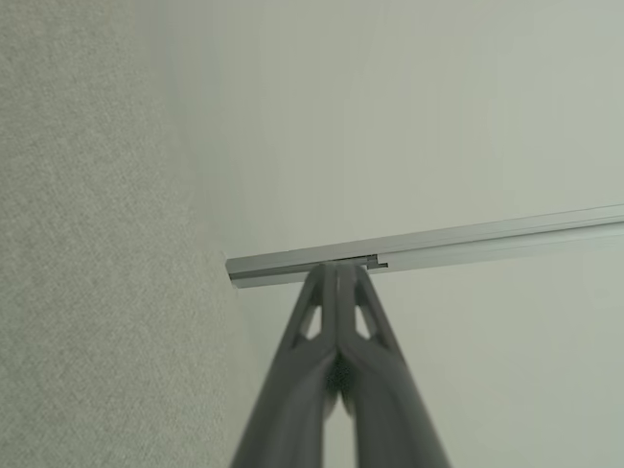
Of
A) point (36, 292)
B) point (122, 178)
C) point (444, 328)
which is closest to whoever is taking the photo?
point (36, 292)

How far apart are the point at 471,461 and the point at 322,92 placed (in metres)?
0.78

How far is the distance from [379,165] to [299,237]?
17.4 cm

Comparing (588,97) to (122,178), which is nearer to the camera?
(122,178)

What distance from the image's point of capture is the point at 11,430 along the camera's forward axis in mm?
189

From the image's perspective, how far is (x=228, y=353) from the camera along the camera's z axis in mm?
407

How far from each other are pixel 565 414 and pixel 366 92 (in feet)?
2.33

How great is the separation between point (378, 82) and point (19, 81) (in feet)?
1.65

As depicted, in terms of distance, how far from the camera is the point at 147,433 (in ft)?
0.89

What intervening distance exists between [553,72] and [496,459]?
2.458 feet

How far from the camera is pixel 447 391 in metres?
0.87

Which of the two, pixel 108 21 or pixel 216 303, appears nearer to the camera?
pixel 108 21

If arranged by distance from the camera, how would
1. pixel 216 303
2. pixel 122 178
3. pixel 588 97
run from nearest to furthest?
pixel 122 178, pixel 216 303, pixel 588 97

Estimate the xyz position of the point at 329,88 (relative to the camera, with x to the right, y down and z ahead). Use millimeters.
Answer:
(26, -204, 664)

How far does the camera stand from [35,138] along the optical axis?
9.07 inches

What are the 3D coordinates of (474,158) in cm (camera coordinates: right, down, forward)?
(24.0, -11.2, 67.8)

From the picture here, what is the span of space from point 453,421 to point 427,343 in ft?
0.64

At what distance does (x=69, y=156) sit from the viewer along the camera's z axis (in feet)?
0.82

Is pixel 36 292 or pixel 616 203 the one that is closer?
pixel 36 292

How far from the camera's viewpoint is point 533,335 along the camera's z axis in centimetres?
79.3

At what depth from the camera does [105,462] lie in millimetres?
235

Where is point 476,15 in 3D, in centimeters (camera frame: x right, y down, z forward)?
(21.5, -28.5, 60.1)

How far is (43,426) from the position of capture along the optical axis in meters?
0.20
